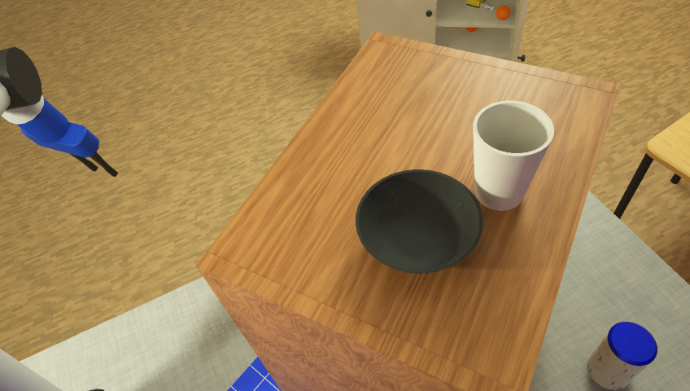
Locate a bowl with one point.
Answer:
(419, 221)

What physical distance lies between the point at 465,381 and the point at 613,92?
0.37 meters

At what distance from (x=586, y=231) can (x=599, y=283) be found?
11.3 cm

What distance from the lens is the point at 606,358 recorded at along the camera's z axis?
749 mm

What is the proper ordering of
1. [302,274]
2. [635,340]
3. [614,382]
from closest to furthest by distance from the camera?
[302,274] → [635,340] → [614,382]

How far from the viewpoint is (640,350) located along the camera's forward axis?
720 millimetres

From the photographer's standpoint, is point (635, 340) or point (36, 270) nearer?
point (635, 340)

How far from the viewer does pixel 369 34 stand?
2.35 meters

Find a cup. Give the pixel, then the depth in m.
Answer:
(510, 135), 0.469 m

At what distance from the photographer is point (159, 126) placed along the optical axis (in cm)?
254.3

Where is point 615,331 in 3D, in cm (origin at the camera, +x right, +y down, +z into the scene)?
(39.8, 20.1, 73.9)

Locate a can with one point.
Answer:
(622,355)

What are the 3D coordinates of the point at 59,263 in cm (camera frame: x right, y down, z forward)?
(-118.6, 28.3, 209.0)

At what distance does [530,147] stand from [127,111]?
8.469 feet

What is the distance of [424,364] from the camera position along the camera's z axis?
0.40 meters

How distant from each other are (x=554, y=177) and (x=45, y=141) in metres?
0.86

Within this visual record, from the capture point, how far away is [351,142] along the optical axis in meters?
0.56

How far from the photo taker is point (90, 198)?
7.528 feet

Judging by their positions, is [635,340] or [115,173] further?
[115,173]

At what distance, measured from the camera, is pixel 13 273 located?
2085 millimetres
